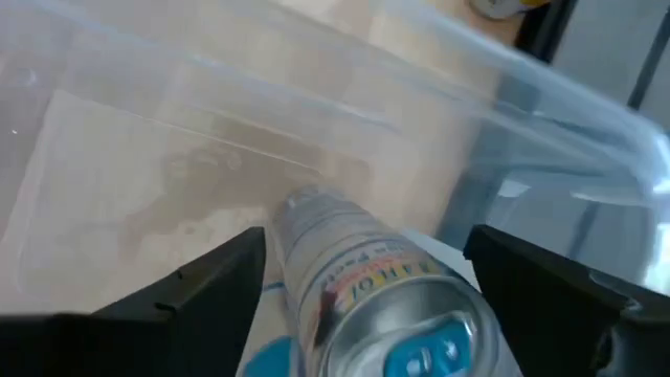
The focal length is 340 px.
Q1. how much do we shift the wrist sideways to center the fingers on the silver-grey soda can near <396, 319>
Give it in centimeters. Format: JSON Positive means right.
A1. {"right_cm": 0.6}

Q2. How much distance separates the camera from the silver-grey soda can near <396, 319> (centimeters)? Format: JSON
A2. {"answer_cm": 8.7}

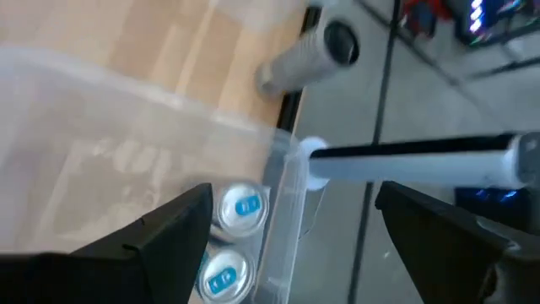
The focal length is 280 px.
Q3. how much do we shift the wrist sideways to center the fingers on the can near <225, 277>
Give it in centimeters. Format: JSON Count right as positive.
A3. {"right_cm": -4.7}

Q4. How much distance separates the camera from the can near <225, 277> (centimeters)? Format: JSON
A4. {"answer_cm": 23.8}

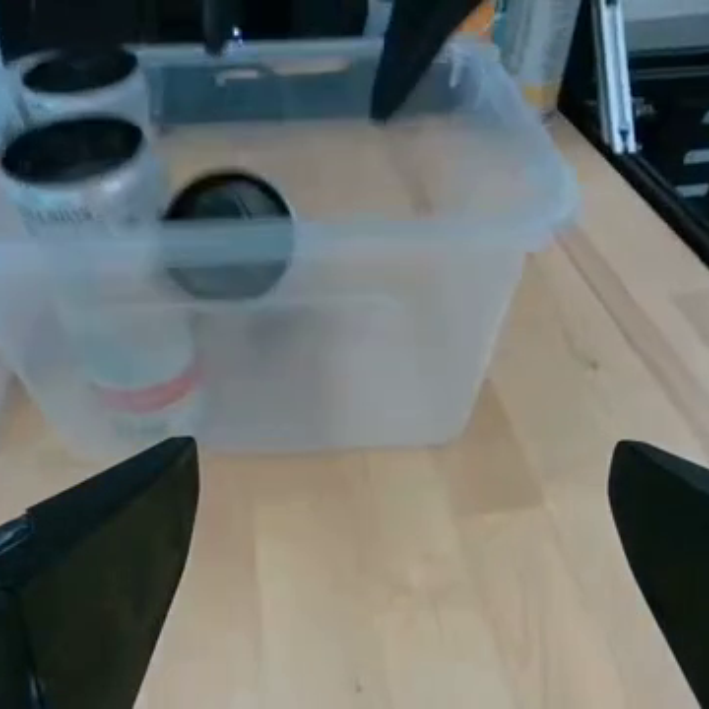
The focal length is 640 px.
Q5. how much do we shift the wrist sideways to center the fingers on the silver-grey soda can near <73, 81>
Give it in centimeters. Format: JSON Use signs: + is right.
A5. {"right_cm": -12.9}

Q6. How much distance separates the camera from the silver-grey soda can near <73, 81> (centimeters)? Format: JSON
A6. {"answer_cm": 29.6}

